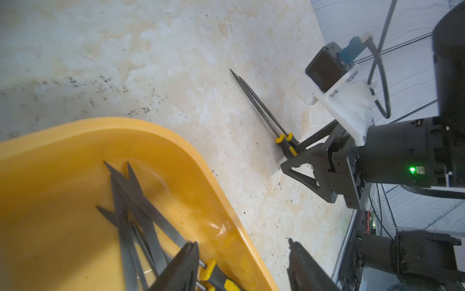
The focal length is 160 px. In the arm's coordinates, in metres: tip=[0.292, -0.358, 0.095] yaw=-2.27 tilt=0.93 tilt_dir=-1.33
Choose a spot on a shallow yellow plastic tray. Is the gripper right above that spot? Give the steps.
Shallow yellow plastic tray: pixel (60, 246)
Spot straight below the gripper: (189, 225)
Error right in the image ~ -0.083 m
Error up in the image ~ -0.003 m
Image right, in the arm's axes = (cos(yaw), sin(yaw)) = (cos(-2.27), sin(-2.27)) = (-0.644, -0.765)
Image up, in the arm's axes = (-sin(yaw), cos(yaw)) = (0.765, -0.644)
Move = error right * image right + error up * image up = -0.083 * (-0.644, -0.765) + (-0.003) * (0.765, -0.644) = (0.051, 0.065) m
New position = tip + move = (0.292, -0.358) + (0.051, 0.065) = (0.343, -0.293) m
Distance to move = sqrt(0.051**2 + 0.065**2) = 0.083 m
Lined up (within 0.02 m)? 0.083 >= 0.02, so no
